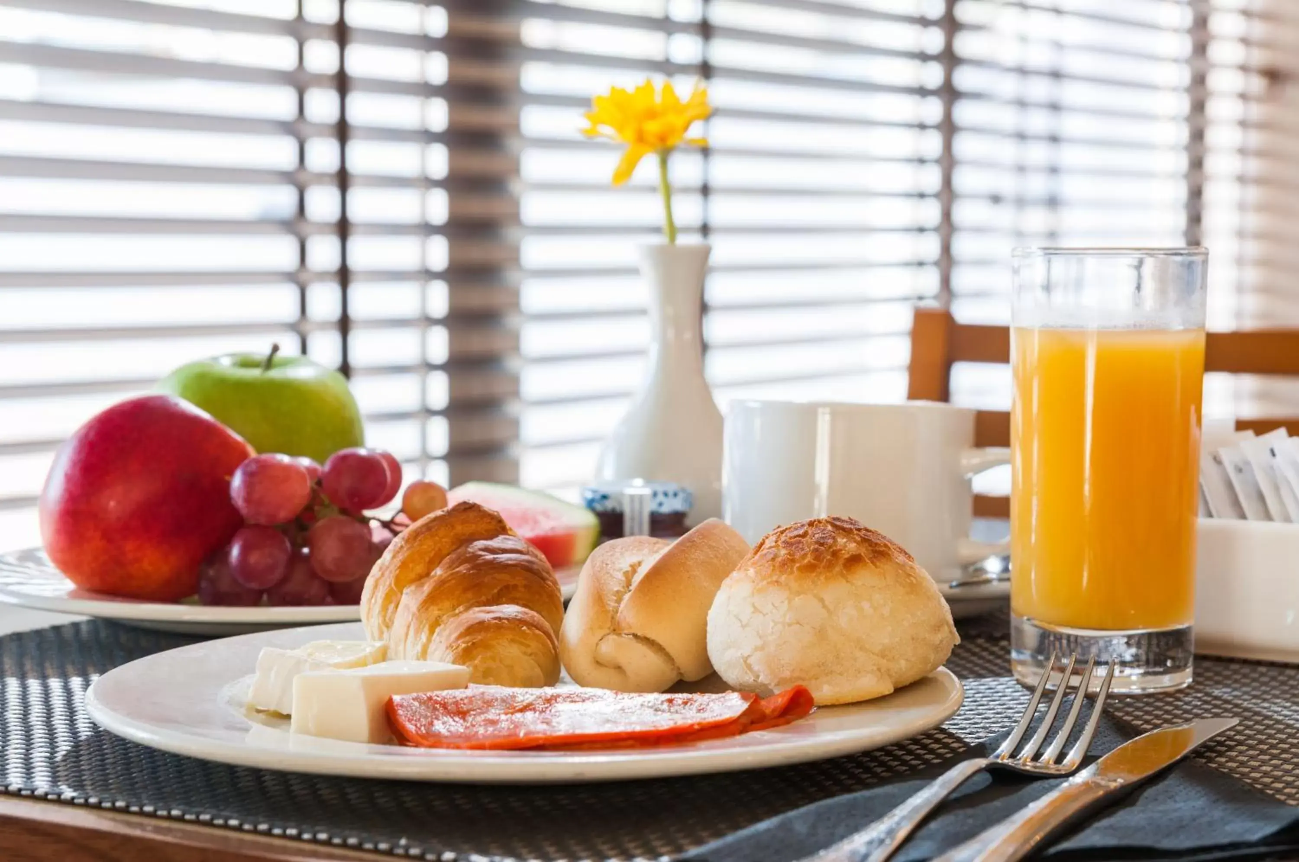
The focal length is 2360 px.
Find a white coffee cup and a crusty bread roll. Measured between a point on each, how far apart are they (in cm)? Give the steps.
White coffee cup: at (860, 474), depth: about 84.5 cm
Crusty bread roll: at (828, 614), depth: about 67.0 cm
Gap in the image plane: about 4.4 cm
Depth gap = 84.5 - 67.0 = 17.5 cm
Distance = sqrt(gap in the image plane^2 + depth gap^2) = sqrt(4.4^2 + 17.5^2) = 18.0 cm
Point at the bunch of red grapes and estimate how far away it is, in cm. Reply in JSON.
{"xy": [311, 529], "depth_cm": 85.4}
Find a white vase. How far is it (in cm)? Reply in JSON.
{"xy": [672, 388], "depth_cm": 101.4}
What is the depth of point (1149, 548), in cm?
74.4
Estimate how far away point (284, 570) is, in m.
0.839
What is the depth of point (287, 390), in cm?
99.5
